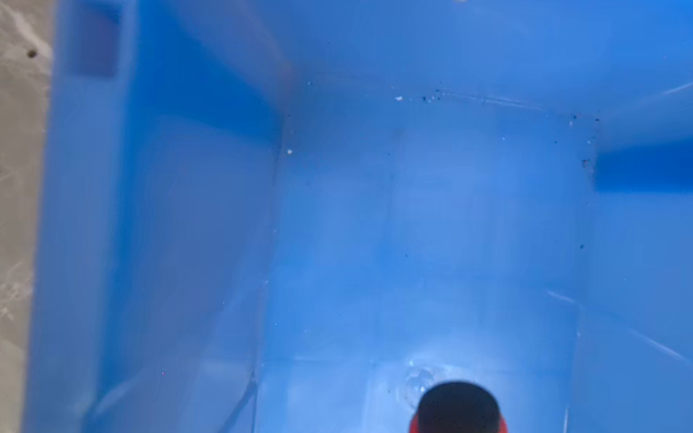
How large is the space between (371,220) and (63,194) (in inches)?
4.55

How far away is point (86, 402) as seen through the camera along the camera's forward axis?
0.294ft

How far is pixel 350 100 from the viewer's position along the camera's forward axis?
188 mm

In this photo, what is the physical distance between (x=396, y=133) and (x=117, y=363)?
0.400 feet

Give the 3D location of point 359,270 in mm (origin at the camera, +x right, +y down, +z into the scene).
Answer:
(7, 20, 193)

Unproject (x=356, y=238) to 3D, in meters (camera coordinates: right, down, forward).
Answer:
(0.006, 0.008, 0.192)

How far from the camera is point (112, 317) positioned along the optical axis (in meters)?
0.092

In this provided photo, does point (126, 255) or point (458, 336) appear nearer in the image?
point (126, 255)

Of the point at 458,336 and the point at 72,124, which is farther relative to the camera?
the point at 458,336

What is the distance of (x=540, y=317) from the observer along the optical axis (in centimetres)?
18.7

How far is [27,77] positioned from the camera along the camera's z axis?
0.200 metres

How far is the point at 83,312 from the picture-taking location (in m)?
0.089

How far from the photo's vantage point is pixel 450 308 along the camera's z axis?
0.190m

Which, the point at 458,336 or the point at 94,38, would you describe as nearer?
the point at 94,38

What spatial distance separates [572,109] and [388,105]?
7.4 centimetres

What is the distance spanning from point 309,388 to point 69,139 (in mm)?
135

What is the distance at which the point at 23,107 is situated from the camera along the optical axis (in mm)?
200

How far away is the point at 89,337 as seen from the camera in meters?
0.089

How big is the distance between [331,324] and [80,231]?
11.8 cm

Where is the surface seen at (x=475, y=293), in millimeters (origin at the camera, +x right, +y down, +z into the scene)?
(53, 29, 189)

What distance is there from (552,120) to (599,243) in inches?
2.00
